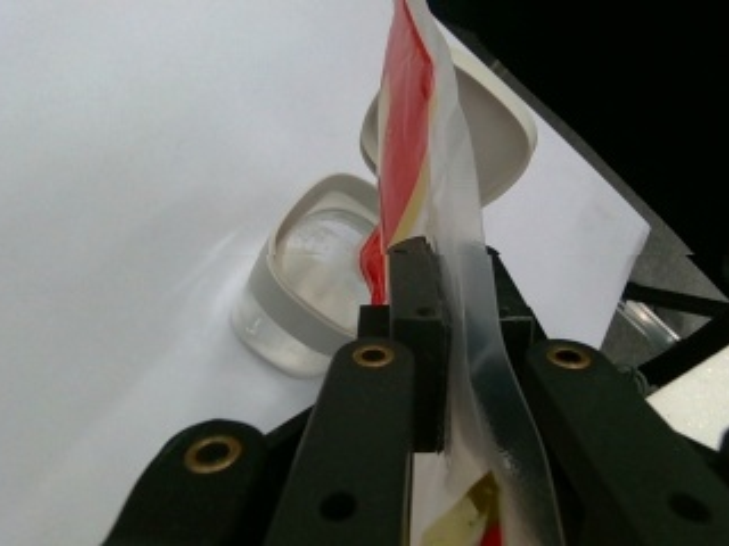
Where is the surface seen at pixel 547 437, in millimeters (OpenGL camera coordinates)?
(25, -22, -65)

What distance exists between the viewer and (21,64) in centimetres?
31.1

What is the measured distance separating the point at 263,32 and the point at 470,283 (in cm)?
37.1

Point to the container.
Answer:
(320, 274)

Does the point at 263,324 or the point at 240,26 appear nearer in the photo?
the point at 263,324

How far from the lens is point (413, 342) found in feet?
0.28

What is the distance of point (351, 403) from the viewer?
0.07 m

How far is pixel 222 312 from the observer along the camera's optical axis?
1.000ft

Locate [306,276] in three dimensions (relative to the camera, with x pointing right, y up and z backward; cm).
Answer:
(-2.6, -0.2, -22.7)

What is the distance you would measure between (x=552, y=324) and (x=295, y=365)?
0.22m

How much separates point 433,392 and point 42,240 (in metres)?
0.27

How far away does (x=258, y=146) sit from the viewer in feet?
1.16

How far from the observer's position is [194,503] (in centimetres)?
5.5

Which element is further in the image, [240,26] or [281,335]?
[240,26]

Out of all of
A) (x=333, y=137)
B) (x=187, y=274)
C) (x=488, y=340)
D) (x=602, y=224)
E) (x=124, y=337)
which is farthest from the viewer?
(x=602, y=224)

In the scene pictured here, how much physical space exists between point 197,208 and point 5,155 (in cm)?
10.5

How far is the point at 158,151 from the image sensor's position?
12.78 inches

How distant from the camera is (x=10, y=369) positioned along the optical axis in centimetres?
25.5
